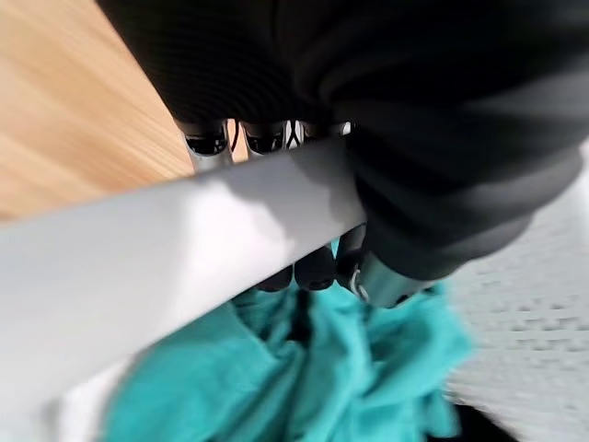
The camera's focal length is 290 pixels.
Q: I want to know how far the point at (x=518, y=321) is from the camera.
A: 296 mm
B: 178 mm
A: B: 178 mm
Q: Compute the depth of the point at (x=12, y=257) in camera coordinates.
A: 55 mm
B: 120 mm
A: A: 55 mm
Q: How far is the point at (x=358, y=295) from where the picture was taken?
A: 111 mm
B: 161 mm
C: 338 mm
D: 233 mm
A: A: 111 mm
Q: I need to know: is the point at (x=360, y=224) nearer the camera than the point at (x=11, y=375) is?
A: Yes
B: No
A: B: No
